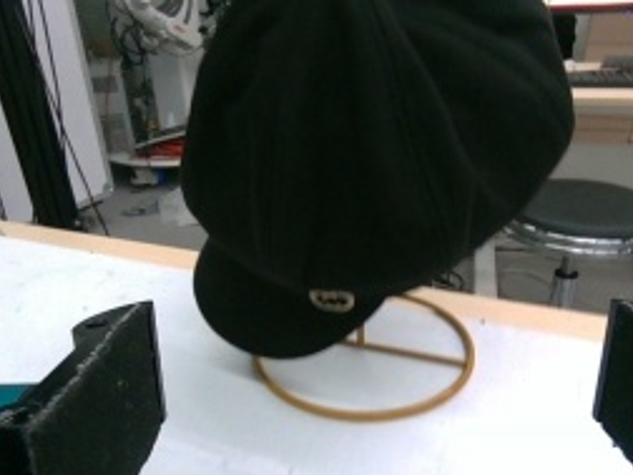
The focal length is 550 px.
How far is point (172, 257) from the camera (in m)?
0.554
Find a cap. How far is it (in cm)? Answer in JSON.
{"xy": [380, 152], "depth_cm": 23.0}
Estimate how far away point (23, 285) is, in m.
0.513
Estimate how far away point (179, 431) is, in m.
0.331
